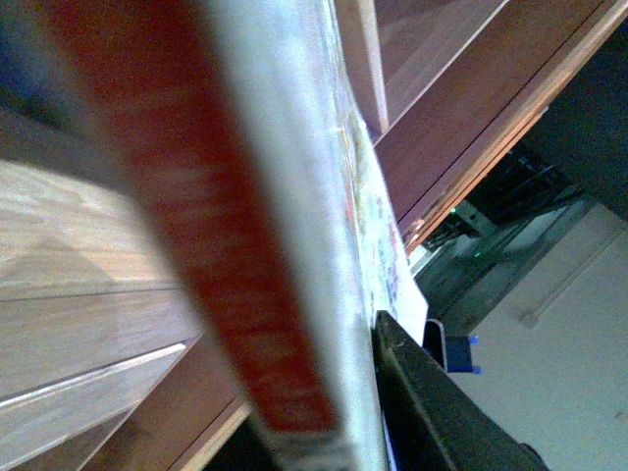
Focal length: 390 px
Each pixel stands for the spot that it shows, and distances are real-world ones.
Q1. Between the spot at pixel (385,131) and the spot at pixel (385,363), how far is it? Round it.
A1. Looks like 25 inches.

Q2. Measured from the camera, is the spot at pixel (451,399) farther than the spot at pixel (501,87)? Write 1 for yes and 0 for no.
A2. 0

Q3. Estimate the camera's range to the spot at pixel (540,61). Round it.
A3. Depth: 31 inches.

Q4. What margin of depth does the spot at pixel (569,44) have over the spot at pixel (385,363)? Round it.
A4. 28 inches farther.

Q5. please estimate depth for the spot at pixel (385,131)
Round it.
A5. 26 inches or so.

